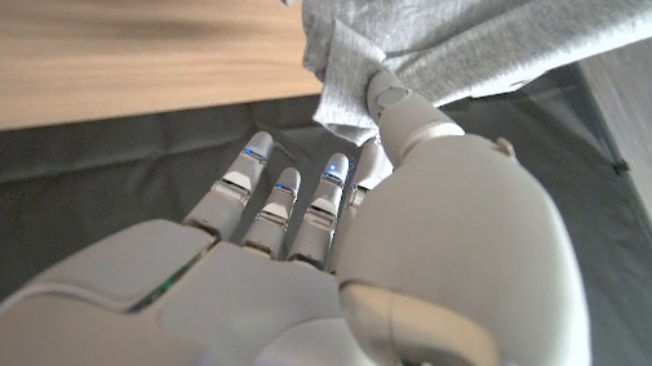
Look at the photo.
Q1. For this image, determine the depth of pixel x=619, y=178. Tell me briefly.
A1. Along the camera's viewing axis, pixel x=619, y=178 is 65.3 centimeters out.

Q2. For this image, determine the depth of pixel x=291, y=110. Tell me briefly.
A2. The range from the camera to pixel x=291, y=110 is 39.8 centimeters.

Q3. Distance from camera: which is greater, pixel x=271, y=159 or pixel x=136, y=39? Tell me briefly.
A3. Between pixel x=271, y=159 and pixel x=136, y=39, the one lying at greater depth is pixel x=271, y=159.

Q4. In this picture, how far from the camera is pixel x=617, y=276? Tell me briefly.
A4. Pixel x=617, y=276 has a depth from the camera of 55.6 centimeters.

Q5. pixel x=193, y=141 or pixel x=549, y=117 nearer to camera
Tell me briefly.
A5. Of pixel x=193, y=141 and pixel x=549, y=117, the shallower in depth is pixel x=193, y=141.

